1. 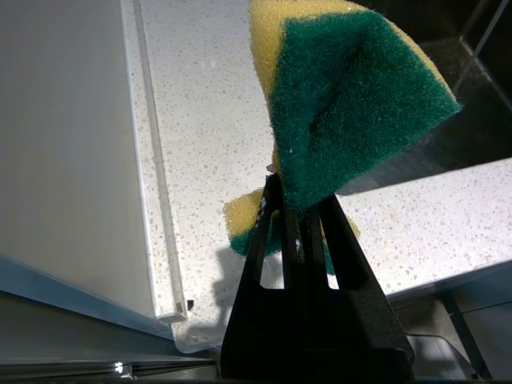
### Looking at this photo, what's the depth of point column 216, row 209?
33.1 centimetres

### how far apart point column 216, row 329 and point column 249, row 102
24.2 centimetres

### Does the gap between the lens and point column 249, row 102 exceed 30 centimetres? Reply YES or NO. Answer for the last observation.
YES

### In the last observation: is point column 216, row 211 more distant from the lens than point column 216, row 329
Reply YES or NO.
YES

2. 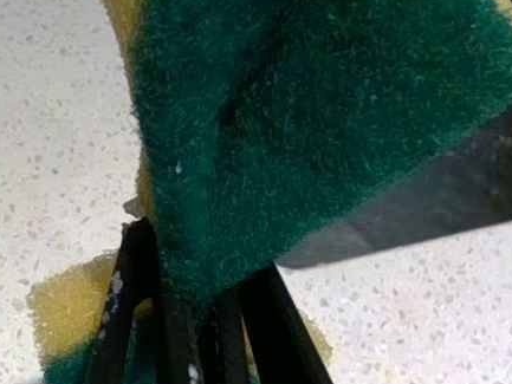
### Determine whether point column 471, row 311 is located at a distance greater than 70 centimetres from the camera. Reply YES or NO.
NO

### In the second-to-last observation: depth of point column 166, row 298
28.5 centimetres

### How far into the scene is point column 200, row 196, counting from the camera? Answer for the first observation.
33.8 centimetres

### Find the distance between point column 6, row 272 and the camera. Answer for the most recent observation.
32.1 centimetres

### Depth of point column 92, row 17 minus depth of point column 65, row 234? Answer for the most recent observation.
7.0 centimetres

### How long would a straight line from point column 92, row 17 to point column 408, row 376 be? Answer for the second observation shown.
23.9 centimetres

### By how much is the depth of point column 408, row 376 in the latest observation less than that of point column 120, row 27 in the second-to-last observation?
7.3 centimetres

